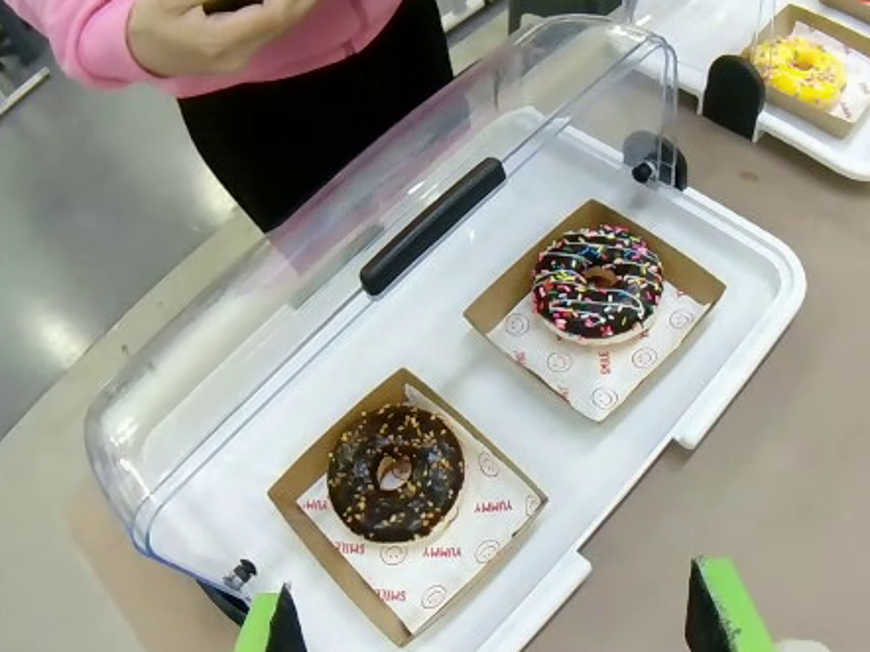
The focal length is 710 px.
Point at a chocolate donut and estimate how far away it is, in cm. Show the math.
Position in the image: (398, 436)
Edge pixels: (395, 404), (395, 542)
Apparent size = 542 - 404 = 138 px
Real size ≈ 9.3 cm
Depth = focal length * real size / apparent size = 710 * 9.3 / 138 = 47.8 cm
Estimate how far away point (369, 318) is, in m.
0.542
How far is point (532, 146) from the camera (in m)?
0.368
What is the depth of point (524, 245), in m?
0.552
